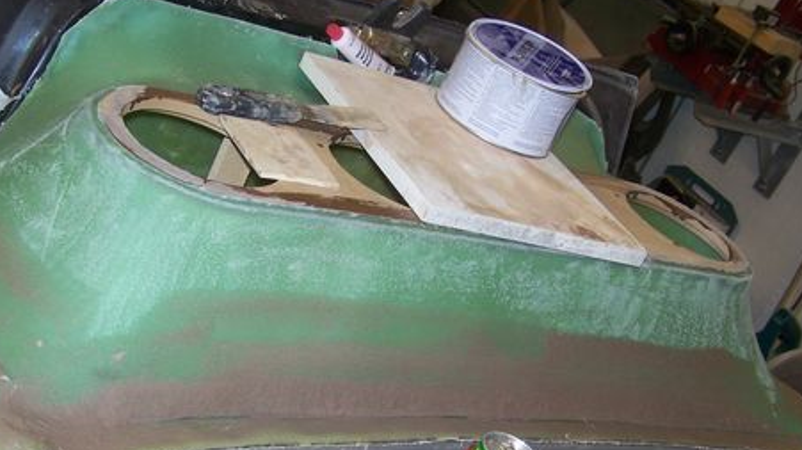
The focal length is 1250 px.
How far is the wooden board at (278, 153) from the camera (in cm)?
108.6
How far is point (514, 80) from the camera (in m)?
1.299
